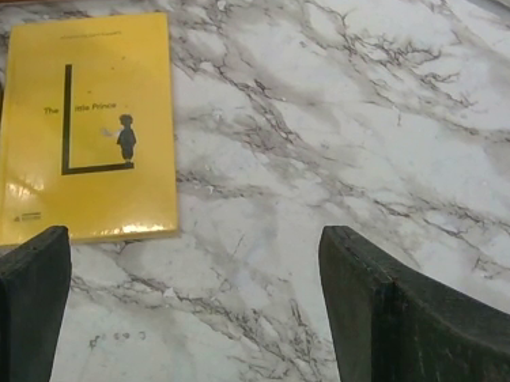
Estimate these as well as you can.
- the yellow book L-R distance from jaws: 10.1 cm left
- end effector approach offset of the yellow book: 20.7 cm
